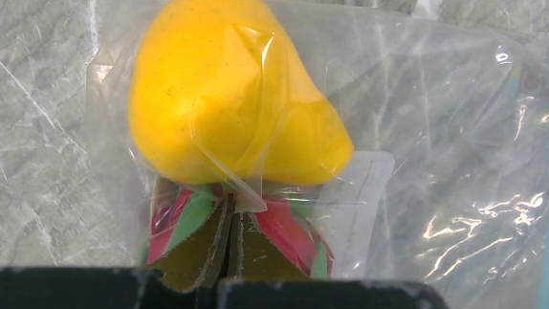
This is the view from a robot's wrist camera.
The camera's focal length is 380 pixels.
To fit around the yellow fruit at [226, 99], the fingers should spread sixty-four millimetres.
